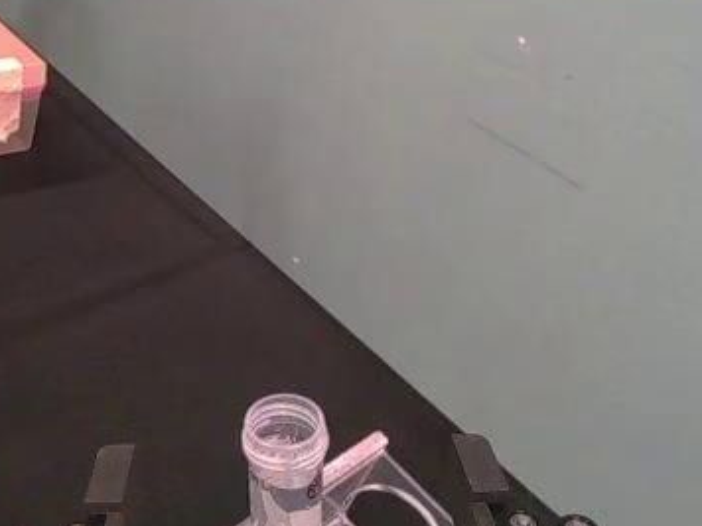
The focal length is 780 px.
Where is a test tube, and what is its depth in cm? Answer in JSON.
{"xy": [286, 430], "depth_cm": 17.0}
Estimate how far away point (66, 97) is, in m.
0.494
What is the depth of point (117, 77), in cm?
106.3
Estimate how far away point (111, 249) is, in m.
0.392
